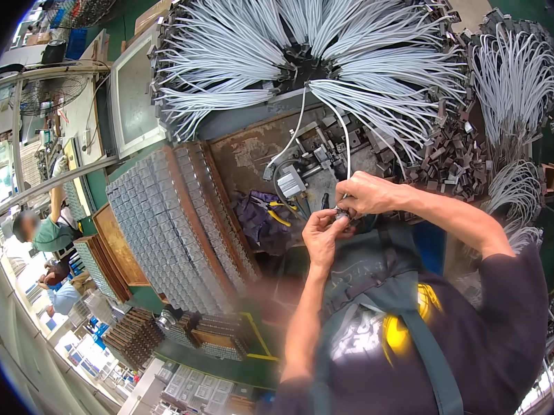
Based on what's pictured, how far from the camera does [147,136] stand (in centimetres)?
71.5

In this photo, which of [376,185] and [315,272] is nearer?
[376,185]

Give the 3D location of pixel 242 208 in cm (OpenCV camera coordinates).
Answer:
(-10.4, 0.2, 64.3)

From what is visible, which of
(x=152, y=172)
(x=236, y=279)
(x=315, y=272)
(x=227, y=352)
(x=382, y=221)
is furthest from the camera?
(x=227, y=352)

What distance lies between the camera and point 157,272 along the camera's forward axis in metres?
0.588

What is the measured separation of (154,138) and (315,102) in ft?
1.963

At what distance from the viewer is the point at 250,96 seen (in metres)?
0.482

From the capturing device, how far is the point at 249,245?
0.714 meters

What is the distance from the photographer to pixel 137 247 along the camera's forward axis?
1.885 ft

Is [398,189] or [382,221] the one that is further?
[382,221]

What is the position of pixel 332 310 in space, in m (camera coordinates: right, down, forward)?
(0.101, 0.194, 0.359)

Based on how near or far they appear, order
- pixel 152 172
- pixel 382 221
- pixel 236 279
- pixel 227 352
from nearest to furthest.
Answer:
pixel 152 172 < pixel 382 221 < pixel 236 279 < pixel 227 352

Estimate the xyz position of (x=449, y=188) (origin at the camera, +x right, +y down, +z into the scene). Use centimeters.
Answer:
(48.3, -5.2, 45.6)

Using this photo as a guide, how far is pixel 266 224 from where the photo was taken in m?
0.663

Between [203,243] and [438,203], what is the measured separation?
53.0cm

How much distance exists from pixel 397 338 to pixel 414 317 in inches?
1.65

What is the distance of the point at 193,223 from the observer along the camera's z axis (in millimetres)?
510

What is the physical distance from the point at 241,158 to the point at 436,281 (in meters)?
0.585

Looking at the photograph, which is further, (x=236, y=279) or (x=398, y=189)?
(x=236, y=279)

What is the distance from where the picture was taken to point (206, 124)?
0.627 metres

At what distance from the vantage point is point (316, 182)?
526mm

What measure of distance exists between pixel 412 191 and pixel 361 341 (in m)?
0.256

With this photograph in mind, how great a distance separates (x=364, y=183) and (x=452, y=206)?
0.163 m
